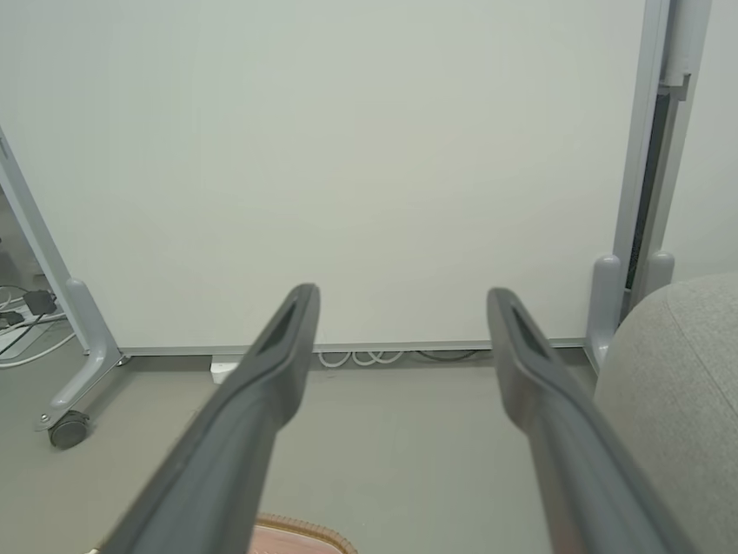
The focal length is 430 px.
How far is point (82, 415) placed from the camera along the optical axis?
2.607 ft

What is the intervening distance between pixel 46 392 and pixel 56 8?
74.1cm

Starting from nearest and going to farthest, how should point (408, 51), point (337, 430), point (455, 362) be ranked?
point (408, 51) < point (337, 430) < point (455, 362)

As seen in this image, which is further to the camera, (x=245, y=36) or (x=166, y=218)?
(x=166, y=218)

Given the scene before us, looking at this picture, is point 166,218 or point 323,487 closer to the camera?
point 323,487

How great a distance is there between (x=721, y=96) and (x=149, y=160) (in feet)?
2.69

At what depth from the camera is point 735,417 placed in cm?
25.2

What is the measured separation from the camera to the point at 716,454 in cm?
24.9

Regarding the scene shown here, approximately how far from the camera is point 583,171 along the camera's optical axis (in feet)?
1.91

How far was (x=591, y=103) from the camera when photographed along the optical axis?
1.761ft

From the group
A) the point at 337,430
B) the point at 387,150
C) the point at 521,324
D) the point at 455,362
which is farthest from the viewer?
the point at 455,362

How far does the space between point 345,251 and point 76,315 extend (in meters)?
0.56

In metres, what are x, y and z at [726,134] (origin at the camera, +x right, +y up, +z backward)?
(0.488, 0.196, -0.528)

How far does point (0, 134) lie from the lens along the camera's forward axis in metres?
0.70

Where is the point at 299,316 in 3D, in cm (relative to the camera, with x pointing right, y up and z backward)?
(-1.5, -0.8, -9.5)

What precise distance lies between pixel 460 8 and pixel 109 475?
0.86 m

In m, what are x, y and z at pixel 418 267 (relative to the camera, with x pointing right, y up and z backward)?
(0.082, 0.016, -0.698)

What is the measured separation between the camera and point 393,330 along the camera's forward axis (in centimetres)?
77.0

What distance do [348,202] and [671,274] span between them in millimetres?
529

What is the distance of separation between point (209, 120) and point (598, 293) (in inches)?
25.97

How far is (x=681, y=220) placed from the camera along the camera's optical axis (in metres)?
0.60

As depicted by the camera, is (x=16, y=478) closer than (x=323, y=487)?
No

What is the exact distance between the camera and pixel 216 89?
2.007ft
